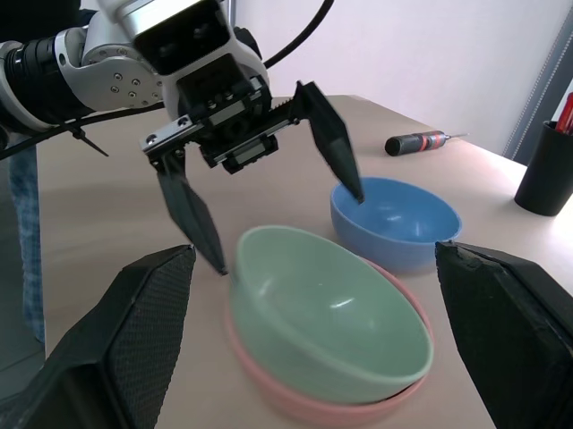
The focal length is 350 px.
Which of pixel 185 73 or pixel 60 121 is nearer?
pixel 185 73

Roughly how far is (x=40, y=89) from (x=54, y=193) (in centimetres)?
17.6

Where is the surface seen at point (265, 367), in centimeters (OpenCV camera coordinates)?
(-1.0, 8.9, 20.5)

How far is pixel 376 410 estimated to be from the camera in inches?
8.12

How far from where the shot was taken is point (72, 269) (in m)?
0.30

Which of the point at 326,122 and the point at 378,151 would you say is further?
the point at 378,151

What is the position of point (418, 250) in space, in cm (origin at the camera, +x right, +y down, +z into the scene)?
(12.0, 3.1, 31.1)

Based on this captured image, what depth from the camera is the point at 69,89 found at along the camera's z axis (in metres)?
0.25

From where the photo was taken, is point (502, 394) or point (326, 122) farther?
point (326, 122)

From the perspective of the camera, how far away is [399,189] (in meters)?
0.41

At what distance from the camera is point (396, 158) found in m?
0.62

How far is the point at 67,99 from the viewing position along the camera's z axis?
10.22 inches

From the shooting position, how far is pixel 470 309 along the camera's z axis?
0.267ft

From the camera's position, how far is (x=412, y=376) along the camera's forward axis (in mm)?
193

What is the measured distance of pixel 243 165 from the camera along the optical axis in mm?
225

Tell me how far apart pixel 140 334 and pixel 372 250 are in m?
0.28

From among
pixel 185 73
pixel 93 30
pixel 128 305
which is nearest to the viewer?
pixel 128 305

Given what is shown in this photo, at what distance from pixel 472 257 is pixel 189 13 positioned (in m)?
0.14

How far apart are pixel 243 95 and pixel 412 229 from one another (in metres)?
0.27

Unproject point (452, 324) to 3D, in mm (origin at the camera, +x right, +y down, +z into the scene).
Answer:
(44, 29, 91)

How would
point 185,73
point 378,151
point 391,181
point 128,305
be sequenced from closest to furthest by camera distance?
point 128,305, point 185,73, point 391,181, point 378,151

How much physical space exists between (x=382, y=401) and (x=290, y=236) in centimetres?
12.5

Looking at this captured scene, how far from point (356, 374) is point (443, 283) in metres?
0.09
